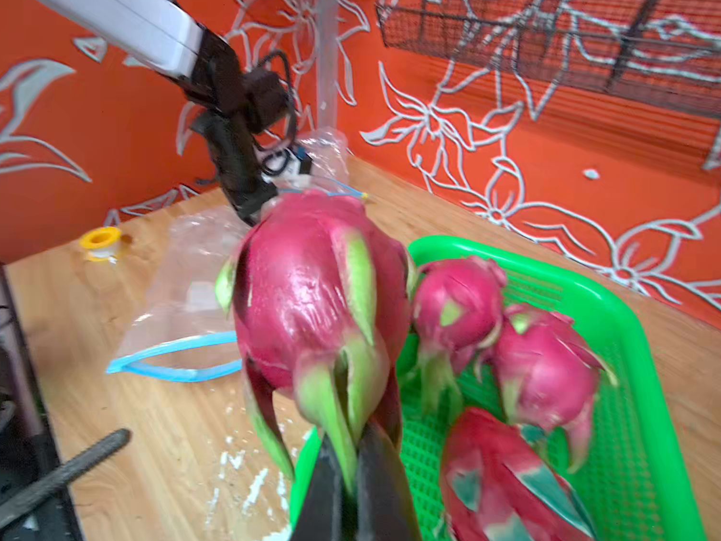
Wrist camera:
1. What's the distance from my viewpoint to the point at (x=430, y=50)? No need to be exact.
22 in
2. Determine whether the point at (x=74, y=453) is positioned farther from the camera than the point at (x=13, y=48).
no
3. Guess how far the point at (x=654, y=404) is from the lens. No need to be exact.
12 in
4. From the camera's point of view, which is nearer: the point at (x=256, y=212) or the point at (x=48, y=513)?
the point at (x=48, y=513)
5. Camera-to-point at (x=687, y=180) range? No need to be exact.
19 in
